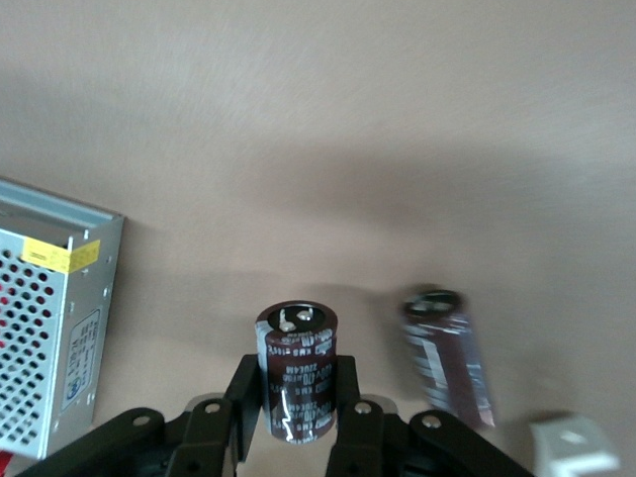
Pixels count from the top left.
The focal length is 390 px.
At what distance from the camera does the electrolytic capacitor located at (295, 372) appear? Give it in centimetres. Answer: about 13.5 cm
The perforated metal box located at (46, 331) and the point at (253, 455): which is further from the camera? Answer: the point at (253, 455)
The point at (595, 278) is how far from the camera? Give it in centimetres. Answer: about 18.0 cm
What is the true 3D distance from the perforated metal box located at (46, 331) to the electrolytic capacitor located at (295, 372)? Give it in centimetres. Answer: about 11.1 cm
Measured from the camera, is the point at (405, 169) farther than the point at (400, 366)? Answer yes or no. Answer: no
